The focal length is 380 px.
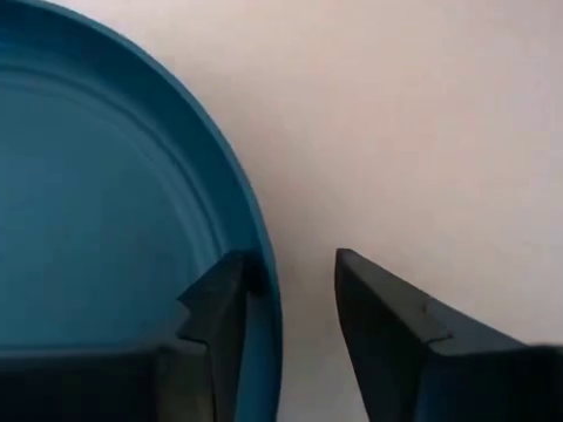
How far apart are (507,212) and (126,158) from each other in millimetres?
115

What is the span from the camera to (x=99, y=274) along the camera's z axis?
0.116 m

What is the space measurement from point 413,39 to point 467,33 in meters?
0.016

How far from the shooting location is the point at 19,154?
11.6 cm

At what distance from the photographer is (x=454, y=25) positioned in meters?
0.124

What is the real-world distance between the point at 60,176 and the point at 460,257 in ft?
0.408

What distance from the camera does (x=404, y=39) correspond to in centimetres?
12.4

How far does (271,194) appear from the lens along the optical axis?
0.120 meters

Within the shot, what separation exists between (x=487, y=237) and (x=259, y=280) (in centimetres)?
6.6

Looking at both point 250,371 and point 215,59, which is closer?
point 250,371

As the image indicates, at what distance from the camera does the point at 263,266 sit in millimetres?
99

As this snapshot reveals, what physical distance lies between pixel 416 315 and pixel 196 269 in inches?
2.66

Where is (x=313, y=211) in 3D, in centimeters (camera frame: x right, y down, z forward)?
(1.0, 0.0, 11.8)

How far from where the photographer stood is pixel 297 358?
11.2 cm

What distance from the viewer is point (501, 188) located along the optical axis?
4.53 inches

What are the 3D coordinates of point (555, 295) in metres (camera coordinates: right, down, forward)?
(0.074, 0.023, 0.110)

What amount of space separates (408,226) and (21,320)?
124 millimetres

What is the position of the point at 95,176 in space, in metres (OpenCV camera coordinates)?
(-0.059, -0.011, 0.117)

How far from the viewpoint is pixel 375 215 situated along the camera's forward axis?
0.383ft
